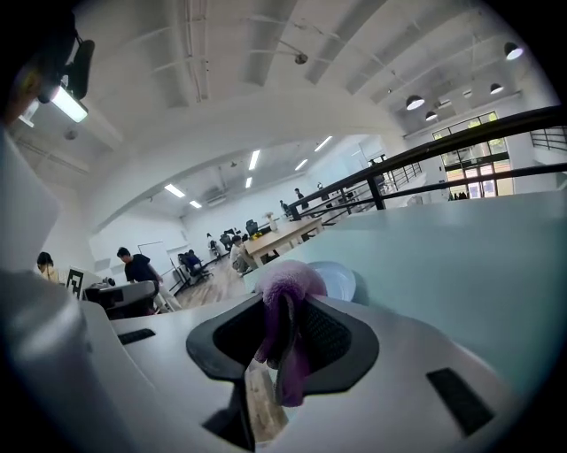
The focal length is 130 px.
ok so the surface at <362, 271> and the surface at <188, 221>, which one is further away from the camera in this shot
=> surface at <188, 221>
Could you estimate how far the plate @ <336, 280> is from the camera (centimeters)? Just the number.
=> 31.9
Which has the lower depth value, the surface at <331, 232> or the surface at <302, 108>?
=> surface at <331, 232>
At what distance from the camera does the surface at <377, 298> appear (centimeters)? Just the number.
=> 21.0
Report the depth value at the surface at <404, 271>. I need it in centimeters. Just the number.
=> 22.9
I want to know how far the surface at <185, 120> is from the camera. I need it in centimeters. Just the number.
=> 160.1
